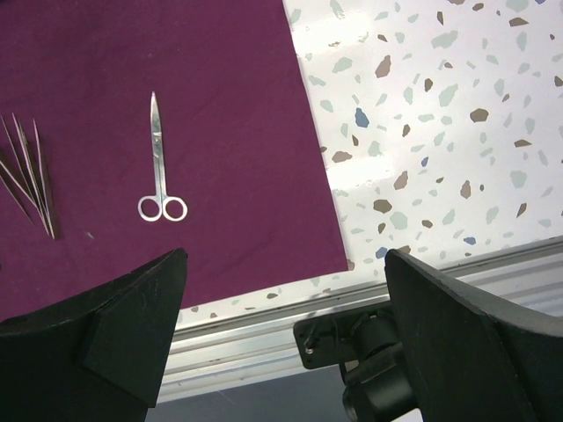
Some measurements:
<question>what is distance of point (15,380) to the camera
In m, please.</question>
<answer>About 0.057 m.</answer>
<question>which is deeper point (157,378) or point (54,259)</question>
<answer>It's point (54,259).</answer>
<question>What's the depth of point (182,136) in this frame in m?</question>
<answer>I'd estimate 0.358 m.</answer>
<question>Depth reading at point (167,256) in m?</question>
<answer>Roughly 0.130 m.</answer>
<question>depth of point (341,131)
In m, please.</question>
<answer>0.362 m, roughly.</answer>
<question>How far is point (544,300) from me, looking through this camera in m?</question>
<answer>It's roughly 0.428 m from the lens.</answer>
